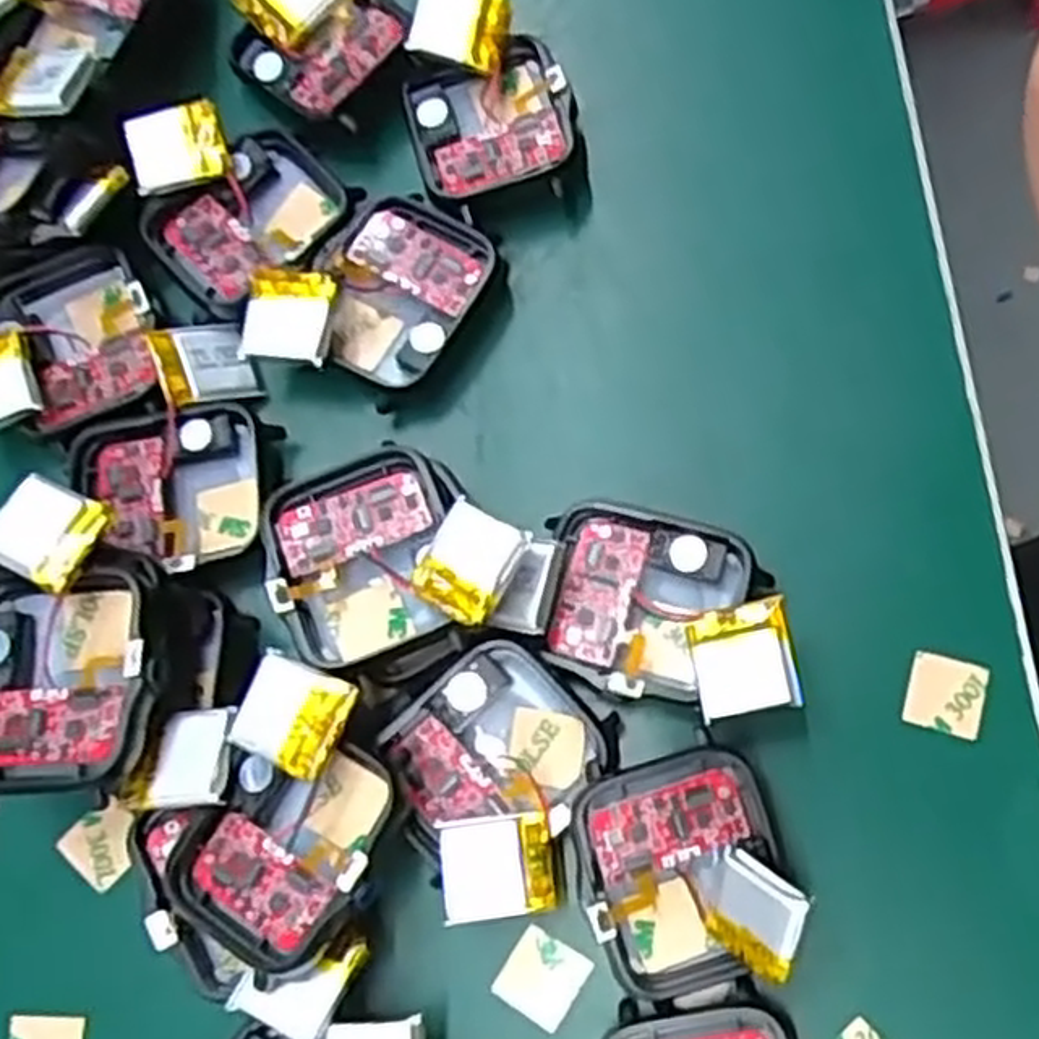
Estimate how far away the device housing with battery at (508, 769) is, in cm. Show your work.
Opposite edges: (415, 844), (570, 689)
Real size ≈ 4.3 cm
Size in pixels = √((570 - 415)² + (844 - 689)²) = 219 px
Focal length ≈ 1110 px
Depth = focal length · real size / size in pixels = 1110 · 4.3 / 219 = 21.8 cm
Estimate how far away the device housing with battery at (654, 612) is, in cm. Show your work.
Opposite edges: (550, 606), (771, 606)
Real size ≈ 4.5 cm
Size in pixels = 771 - 550 = 221 px
Depth = focal length · real size / size in pixels = 1110 · 4.5 / 221 = 22.6 cm
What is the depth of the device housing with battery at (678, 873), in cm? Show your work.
Opposite edges: (632, 766), (724, 986)
Real size ≈ 4.5 cm
Size in pixels = √((724 - 632)² + (986 - 766)²) = 238 px
Depth = focal length · real size / size in pixels = 1110 · 4.5 / 238 = 21.0 cm
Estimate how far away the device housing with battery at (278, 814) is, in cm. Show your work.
Opposite edges: (352, 682), (232, 954)
Real size ≈ 5.7 cm
Size in pixels = √((352 - 232)² + (954 - 682)²) = 297 px
Depth = focal length · real size / size in pixels = 1110 · 5.7 / 297 = 21.3 cm
